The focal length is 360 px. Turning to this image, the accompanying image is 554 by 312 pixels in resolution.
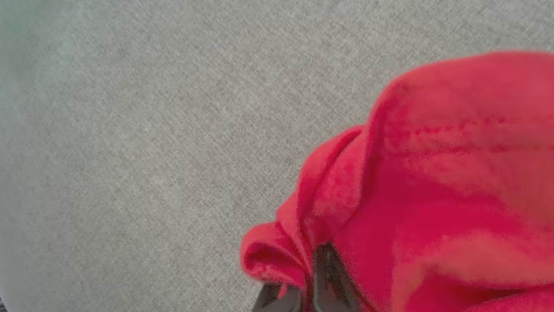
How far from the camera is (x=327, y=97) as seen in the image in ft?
0.52

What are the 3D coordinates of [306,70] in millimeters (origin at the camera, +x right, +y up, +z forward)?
(14, 38, 166)

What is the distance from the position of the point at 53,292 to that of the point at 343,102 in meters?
0.19

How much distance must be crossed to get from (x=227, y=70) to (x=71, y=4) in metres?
0.13

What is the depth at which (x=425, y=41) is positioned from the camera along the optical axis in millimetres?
152

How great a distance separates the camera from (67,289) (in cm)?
19.7

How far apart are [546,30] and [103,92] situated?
0.22 metres

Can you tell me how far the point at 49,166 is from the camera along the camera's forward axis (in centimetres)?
21.9

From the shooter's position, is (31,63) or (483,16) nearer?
(483,16)

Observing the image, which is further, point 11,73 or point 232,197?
point 11,73

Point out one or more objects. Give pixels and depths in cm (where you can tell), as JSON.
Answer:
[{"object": "red garment", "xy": [491, 182]}, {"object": "grey fabric tabletop", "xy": [164, 73], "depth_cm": 19.6}]

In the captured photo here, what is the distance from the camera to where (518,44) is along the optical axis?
0.457 feet

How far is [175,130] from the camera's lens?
186 millimetres

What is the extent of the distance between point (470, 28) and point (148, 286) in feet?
0.61

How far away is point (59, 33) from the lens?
23.9cm

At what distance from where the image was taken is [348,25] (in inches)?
6.52

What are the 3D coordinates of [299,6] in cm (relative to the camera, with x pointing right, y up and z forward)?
(1.1, 7.1, 17.7)
